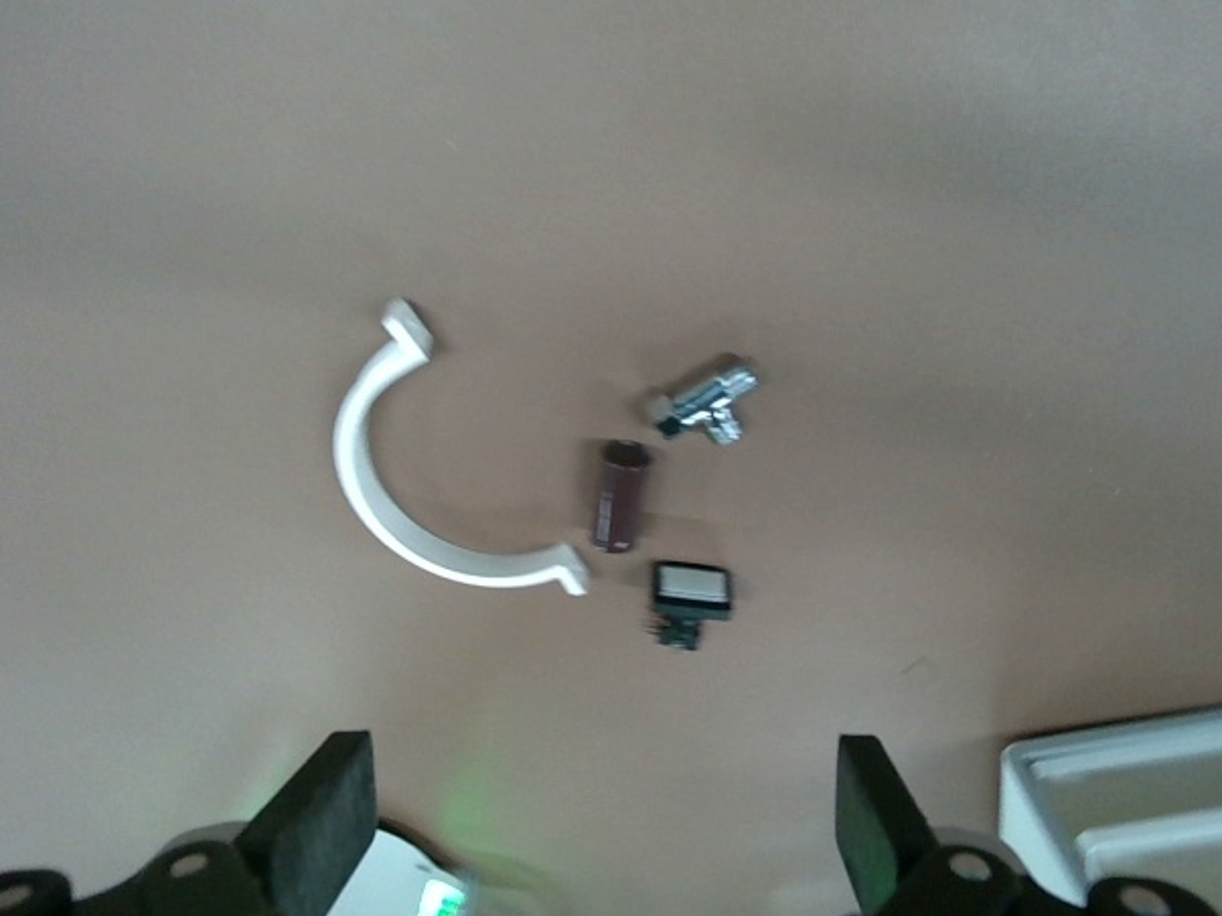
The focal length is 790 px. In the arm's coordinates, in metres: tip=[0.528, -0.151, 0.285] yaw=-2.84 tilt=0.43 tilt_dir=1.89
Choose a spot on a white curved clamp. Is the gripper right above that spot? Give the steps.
White curved clamp: pixel (375, 495)
Spot straight below the gripper: (626, 329)
Offset right in the picture ≈ -0.150 m
Offset up in the picture ≈ -0.095 m
Picture right, in the arm's axes = (cos(yaw), sin(yaw)) = (cos(-2.84), sin(-2.84)) = (-0.955, -0.297)
Picture up, in the arm's axes = (-sin(yaw), cos(yaw)) = (0.297, -0.955)
Move = offset right · picture right + offset up · picture up = -0.150 · (-0.955, -0.297) + (-0.095) · (0.297, -0.955) = (0.115, 0.135) m
Target = tip + move = (0.528, -0.151) + (0.115, 0.135) = (0.643, -0.016) m
Length of the move = √(0.115² + 0.135²) = 0.177 m
Lined up (within 0.02 m)? 0.177 ≥ 0.02, so no
